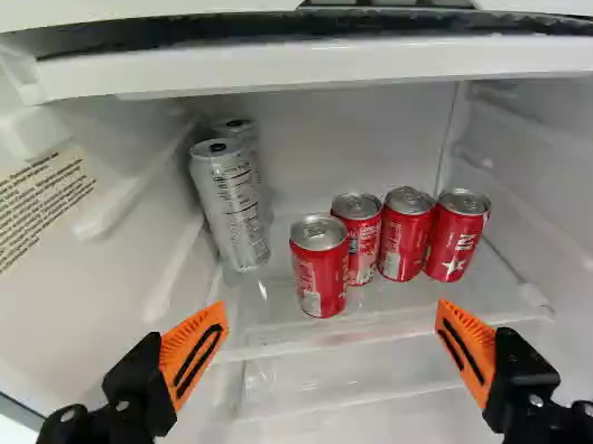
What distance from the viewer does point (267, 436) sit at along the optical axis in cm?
49.6

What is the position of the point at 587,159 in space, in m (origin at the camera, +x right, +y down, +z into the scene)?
(0.266, -0.059, 0.215)

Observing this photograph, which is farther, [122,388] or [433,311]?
[433,311]

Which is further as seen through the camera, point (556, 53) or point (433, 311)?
point (433, 311)

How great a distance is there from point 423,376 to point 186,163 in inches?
17.84

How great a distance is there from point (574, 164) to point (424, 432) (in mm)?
528

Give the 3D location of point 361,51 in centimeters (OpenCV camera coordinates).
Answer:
(3.2, -8.1, 13.3)

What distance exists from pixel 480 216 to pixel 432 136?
212mm

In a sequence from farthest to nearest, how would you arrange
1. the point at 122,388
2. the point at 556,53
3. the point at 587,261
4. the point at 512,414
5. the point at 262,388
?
1. the point at 262,388
2. the point at 587,261
3. the point at 556,53
4. the point at 122,388
5. the point at 512,414

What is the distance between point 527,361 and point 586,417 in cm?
2.5

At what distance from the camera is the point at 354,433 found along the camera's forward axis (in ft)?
1.569

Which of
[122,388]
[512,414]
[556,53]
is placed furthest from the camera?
[556,53]

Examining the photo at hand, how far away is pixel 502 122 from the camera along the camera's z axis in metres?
0.319

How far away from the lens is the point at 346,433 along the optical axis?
480 millimetres

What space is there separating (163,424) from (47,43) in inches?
7.20

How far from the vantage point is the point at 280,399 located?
395 millimetres

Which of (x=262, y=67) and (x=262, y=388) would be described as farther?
(x=262, y=388)

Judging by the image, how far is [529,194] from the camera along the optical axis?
283 millimetres

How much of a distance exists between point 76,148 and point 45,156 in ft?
0.075

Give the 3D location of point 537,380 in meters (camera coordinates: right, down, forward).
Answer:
(0.097, 0.064, 0.089)

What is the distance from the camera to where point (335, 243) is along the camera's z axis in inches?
9.46

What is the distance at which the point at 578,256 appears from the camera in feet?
0.740

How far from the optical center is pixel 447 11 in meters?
0.126
